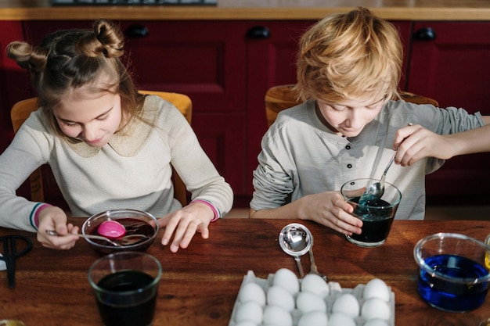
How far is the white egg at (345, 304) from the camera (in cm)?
88.8
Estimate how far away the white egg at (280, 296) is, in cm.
90.6
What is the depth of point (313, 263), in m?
1.02
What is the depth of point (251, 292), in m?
0.92
